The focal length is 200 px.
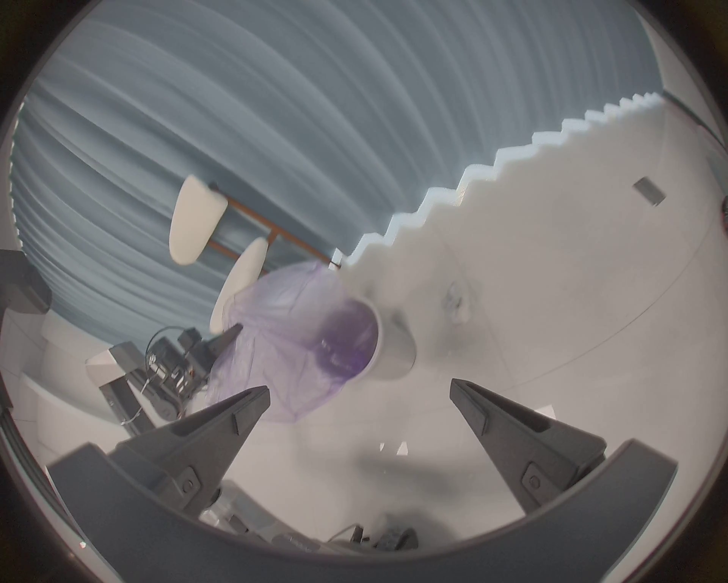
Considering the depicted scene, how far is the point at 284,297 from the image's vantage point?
1.140ft

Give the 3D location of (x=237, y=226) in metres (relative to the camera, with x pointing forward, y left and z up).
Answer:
(0.825, 0.612, 0.317)

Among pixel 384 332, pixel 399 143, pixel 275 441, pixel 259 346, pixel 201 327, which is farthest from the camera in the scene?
pixel 201 327

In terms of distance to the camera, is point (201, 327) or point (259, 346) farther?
point (201, 327)

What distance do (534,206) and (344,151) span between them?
70.2cm

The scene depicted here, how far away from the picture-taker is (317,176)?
25.03 inches

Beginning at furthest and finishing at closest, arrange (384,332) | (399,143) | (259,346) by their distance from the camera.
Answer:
(399,143) > (384,332) > (259,346)

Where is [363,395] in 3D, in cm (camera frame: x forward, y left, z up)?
(64.3, 0.3, -35.9)

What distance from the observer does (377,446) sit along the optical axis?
52.9cm

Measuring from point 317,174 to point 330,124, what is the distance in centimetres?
17.5

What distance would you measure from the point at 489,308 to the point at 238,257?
1.103 m

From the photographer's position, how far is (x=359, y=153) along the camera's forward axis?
0.602 m

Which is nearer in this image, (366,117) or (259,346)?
(259,346)

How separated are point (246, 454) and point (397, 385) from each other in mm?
1170

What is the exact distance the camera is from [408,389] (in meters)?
0.559

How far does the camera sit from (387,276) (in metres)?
0.806

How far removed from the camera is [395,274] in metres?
0.784

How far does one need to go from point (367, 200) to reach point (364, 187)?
0.058 metres

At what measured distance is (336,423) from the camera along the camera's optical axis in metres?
0.657

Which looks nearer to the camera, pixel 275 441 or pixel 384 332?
pixel 384 332

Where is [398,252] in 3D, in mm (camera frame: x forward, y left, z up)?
(827, -145, 173)

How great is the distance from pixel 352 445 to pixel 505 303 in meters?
0.673

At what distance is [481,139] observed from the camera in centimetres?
55.4
